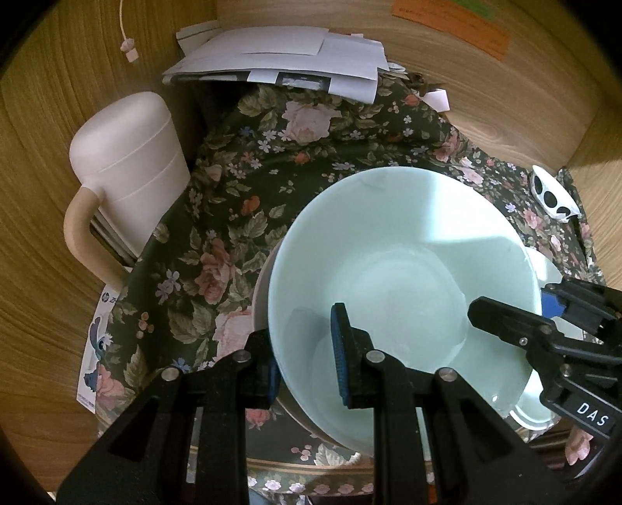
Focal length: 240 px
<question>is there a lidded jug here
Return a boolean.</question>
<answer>True</answer>
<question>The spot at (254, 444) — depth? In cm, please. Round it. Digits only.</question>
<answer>13</answer>
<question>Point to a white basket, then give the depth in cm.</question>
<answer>No white basket in view</answer>
